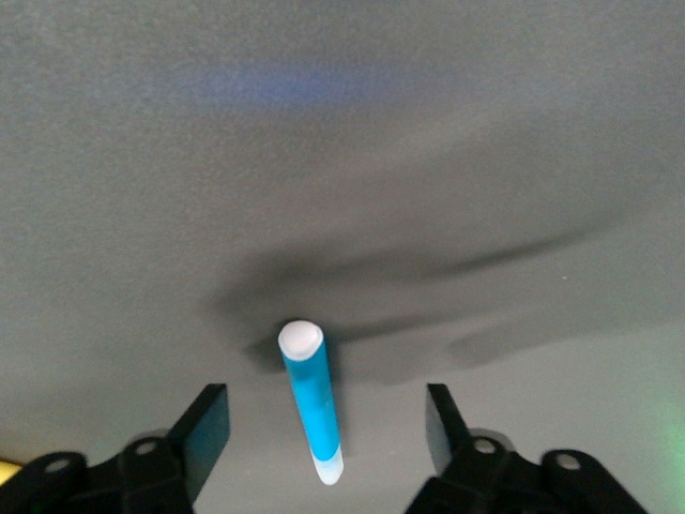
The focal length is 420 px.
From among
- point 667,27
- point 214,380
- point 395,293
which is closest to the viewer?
point 667,27

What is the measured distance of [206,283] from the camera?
126 millimetres

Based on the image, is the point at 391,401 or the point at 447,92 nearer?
the point at 447,92

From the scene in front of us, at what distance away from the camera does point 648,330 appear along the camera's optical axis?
14.9cm

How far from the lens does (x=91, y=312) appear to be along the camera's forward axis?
135 mm

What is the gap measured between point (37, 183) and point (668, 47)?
0.465 feet

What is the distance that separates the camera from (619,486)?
91 millimetres

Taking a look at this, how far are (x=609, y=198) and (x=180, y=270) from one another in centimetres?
12.0

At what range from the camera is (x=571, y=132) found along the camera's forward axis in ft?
0.31

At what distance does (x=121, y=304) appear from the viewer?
13.3 cm

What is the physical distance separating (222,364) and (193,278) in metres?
0.05

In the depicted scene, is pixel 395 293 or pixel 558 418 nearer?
pixel 395 293

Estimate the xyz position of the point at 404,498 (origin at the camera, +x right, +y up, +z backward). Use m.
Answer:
(0.040, -0.165, -0.283)

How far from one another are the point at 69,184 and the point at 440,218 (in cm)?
9.4

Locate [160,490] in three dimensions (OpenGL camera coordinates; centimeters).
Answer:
(-3.9, -4.9, -8.6)

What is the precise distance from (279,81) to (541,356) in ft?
0.45

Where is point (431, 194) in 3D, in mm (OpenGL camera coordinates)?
(22, 16, -105)

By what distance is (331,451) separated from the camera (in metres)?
0.19

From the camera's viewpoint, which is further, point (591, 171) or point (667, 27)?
point (591, 171)

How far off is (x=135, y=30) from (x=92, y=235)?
5.8 cm

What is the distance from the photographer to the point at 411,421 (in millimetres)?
198

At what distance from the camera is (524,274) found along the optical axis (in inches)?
4.98

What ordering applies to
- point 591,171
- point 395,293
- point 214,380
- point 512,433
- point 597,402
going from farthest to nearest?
1. point 512,433
2. point 597,402
3. point 214,380
4. point 395,293
5. point 591,171
